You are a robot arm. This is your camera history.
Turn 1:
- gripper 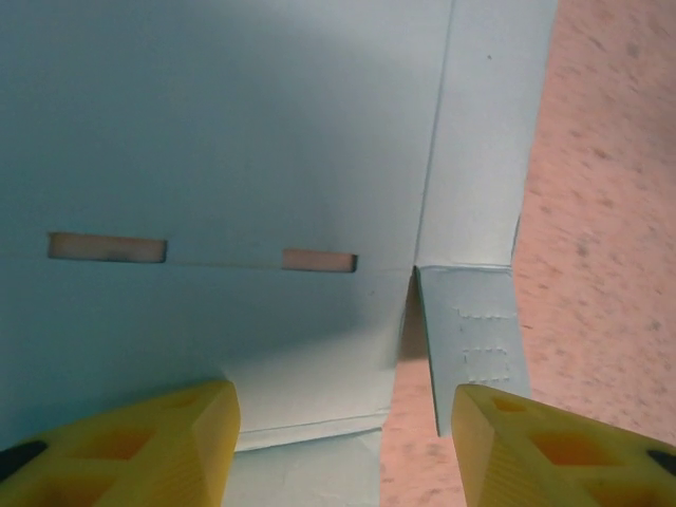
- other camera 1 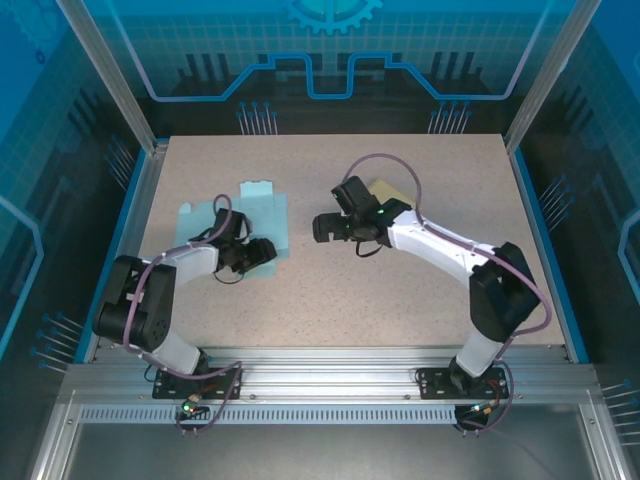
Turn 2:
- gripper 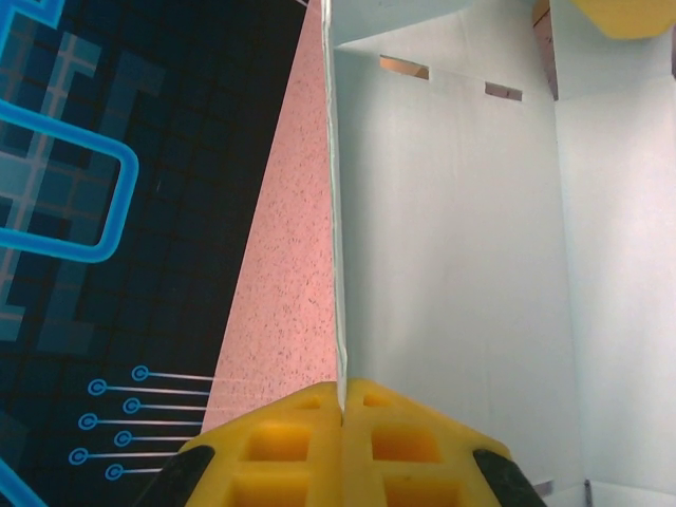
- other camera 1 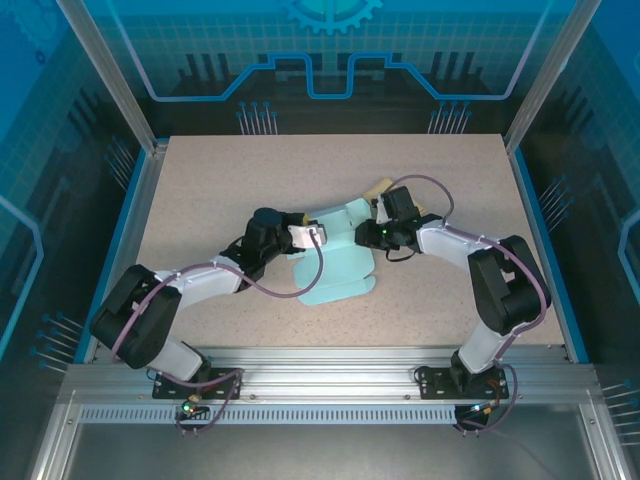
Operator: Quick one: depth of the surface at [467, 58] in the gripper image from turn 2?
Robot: 5.4 inches.
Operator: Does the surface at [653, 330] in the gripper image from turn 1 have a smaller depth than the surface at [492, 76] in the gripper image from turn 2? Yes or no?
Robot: No.
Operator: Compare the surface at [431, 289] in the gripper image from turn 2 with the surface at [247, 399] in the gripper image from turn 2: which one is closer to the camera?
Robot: The surface at [431, 289] in the gripper image from turn 2.
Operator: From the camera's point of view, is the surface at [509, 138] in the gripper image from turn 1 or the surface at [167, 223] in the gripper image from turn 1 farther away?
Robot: The surface at [509, 138] in the gripper image from turn 1.
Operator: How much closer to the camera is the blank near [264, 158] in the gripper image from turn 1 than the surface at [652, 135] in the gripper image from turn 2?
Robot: 2.3 inches.
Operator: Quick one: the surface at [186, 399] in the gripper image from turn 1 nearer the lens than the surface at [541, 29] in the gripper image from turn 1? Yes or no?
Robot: Yes.
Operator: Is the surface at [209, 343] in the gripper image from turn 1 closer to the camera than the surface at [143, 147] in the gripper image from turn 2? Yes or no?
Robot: Yes.
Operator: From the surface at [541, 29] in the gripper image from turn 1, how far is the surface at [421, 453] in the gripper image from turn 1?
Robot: 5.2 inches.
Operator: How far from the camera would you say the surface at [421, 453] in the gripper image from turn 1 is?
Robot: 5.0 inches.
